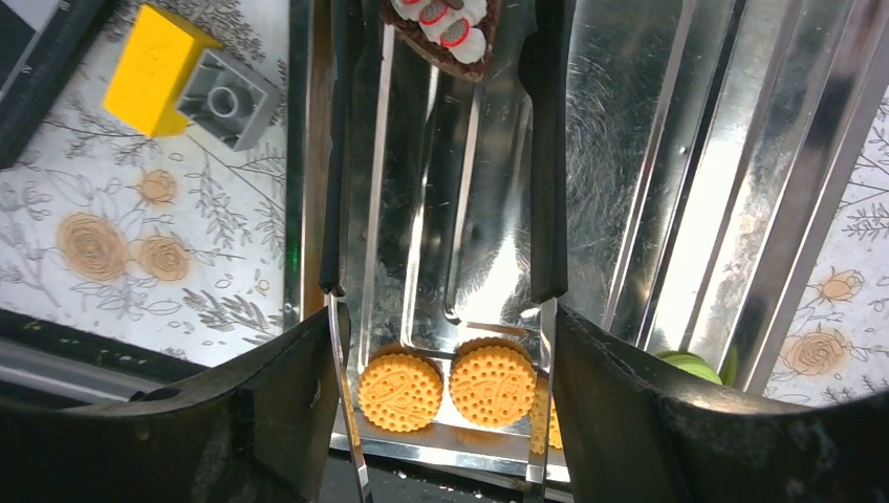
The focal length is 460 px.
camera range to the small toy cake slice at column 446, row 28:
0.17 m.
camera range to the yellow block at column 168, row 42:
0.19 m.
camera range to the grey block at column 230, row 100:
0.21 m.
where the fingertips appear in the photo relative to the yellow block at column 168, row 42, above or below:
Below.
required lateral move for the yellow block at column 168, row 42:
Left.
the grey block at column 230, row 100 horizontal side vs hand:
Left.
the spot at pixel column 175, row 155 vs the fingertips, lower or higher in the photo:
Higher.
